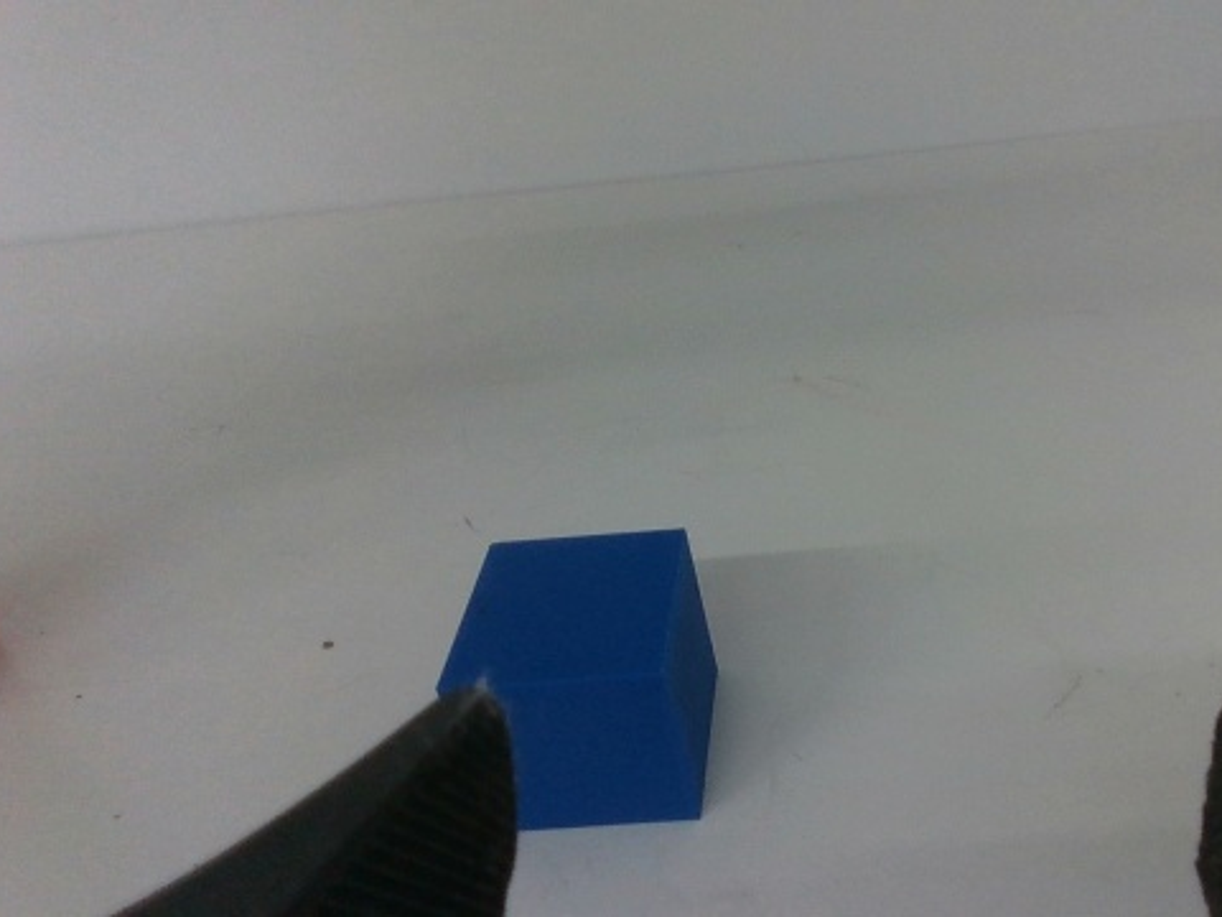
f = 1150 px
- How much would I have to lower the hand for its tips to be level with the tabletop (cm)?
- The drop is 12.9 centimetres.
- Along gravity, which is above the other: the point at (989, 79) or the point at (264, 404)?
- The point at (989, 79) is higher.
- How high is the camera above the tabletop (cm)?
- The camera is at 22.3 centimetres.
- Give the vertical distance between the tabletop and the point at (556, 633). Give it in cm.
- Its height is 5.1 centimetres.
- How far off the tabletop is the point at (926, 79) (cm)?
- Its height is 3.8 centimetres.
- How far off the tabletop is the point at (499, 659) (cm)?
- It's 5.1 centimetres up.
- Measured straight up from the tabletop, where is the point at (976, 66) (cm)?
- It's 4.1 centimetres up.
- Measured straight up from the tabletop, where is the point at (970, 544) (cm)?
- Its height is 0.0 centimetres.
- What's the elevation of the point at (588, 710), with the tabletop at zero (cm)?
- It's 4.2 centimetres up.
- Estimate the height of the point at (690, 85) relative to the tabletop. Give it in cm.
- It's 4.9 centimetres up.
